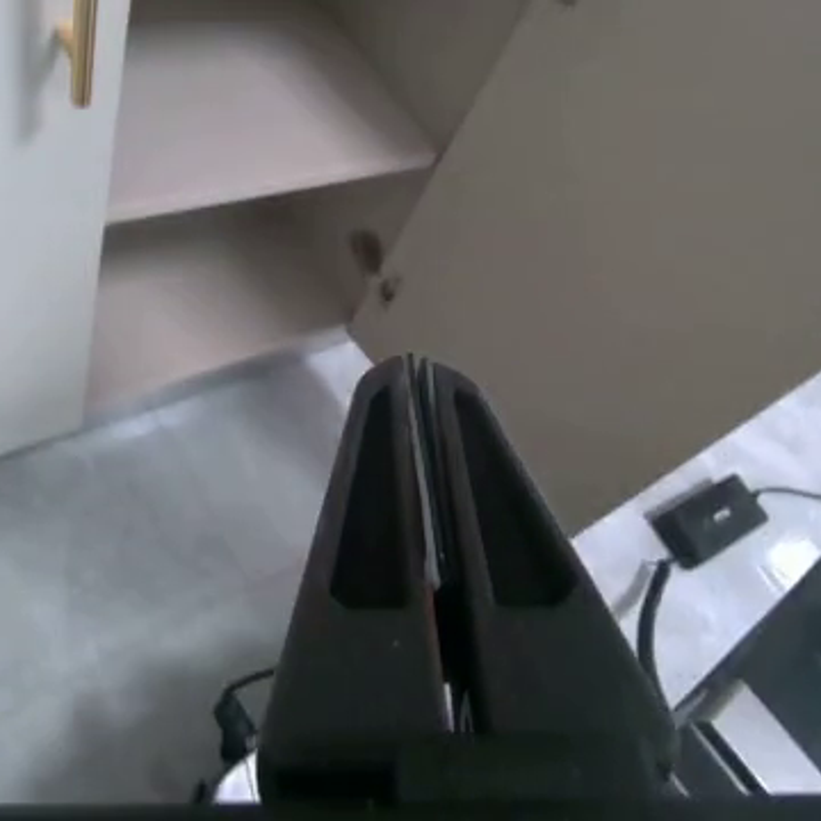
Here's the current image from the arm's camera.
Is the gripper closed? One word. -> Yes
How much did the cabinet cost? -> Can't tell from the photo.
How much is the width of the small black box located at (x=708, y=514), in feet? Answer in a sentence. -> The width of the small black box located at (x=708, y=514) is 0.3 feet.
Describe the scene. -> A dark gripper points toward an open, pale cabinet with bare shelves. One door has a gold handle, and another stands wide open on the right. Below is a grey, tiled-looking floor with a small black box and some cables on the right.
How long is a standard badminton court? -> A standard badminton court is 13.4 metres long.
